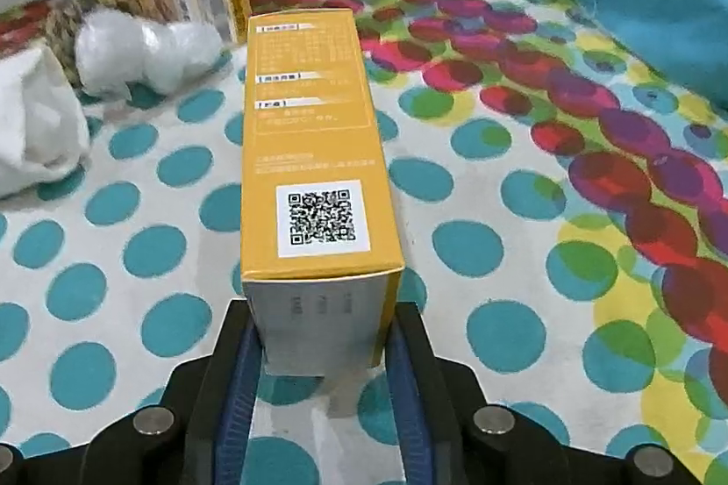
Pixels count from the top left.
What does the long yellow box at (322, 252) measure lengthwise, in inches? 4 inches
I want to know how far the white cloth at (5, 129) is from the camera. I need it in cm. 19 centimeters
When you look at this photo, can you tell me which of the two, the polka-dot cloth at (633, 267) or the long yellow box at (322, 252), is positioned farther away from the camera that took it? the polka-dot cloth
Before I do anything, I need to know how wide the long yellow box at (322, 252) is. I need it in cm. 3 centimeters
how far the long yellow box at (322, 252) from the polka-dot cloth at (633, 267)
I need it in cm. 12 centimeters
